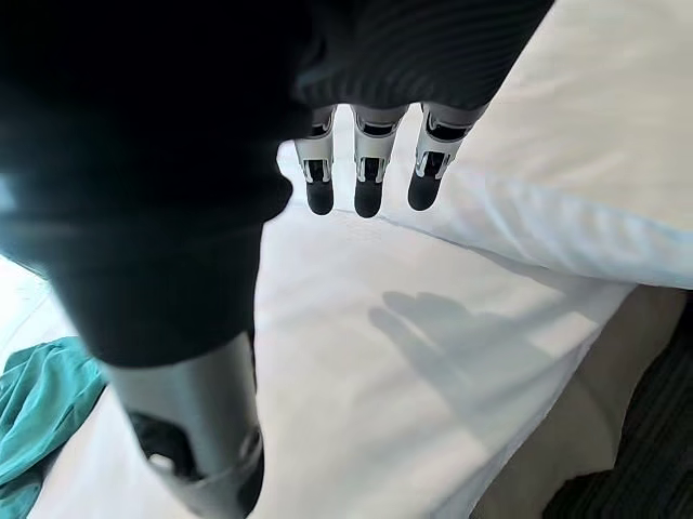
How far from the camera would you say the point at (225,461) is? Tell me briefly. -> Roughly 65 millimetres from the viewpoint.
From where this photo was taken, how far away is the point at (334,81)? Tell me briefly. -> Estimated at 68 millimetres.
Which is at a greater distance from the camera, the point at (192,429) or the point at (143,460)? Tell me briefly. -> The point at (143,460) is farther.
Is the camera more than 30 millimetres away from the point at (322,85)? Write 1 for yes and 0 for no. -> 1
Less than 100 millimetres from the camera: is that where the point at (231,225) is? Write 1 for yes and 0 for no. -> 1
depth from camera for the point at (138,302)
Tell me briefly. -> The point at (138,302) sits about 50 millimetres away.
